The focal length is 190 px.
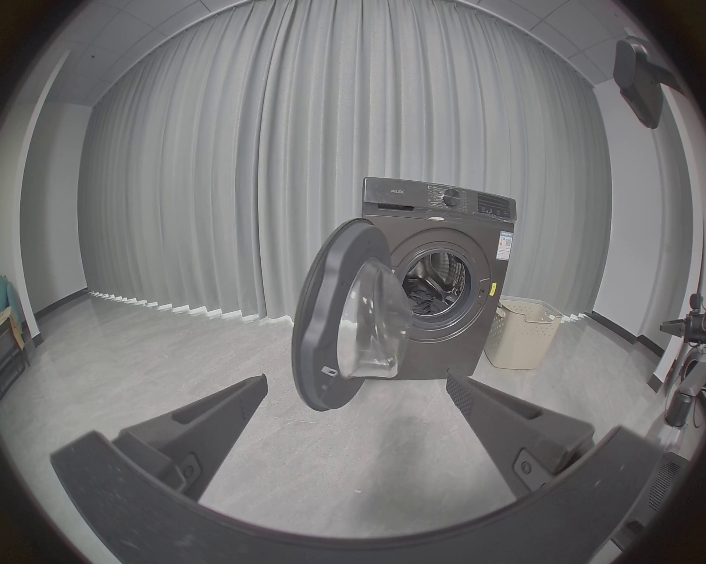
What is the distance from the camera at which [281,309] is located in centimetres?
131.6

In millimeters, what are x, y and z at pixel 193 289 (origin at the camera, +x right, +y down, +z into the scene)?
(-1275, 64, 1271)

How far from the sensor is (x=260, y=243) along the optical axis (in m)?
1.125

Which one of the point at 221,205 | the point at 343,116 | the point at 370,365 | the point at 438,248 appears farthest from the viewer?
the point at 221,205

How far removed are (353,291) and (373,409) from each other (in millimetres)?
599

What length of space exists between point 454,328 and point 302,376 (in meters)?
0.676

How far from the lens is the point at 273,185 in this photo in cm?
104.9

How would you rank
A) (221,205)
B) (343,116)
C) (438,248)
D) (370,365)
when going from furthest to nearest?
(221,205), (343,116), (438,248), (370,365)

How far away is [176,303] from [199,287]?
13.67 inches

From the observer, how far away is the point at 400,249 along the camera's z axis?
2.108 ft

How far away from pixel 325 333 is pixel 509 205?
2.536 feet

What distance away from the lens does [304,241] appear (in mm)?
1182

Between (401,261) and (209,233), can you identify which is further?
(209,233)

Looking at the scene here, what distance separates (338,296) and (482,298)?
0.664m

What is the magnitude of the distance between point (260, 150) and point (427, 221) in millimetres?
1055

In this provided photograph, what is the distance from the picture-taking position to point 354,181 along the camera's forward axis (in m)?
1.029

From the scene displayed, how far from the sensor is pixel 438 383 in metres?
0.798

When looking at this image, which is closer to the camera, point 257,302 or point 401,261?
point 401,261

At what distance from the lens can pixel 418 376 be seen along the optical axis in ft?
2.634

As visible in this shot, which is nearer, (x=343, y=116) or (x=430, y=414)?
(x=430, y=414)

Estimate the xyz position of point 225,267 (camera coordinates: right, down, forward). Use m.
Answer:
(-0.895, -0.097, 1.198)

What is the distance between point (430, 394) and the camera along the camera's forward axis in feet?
2.423

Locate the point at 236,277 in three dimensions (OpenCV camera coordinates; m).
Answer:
(-0.795, -0.024, 1.196)
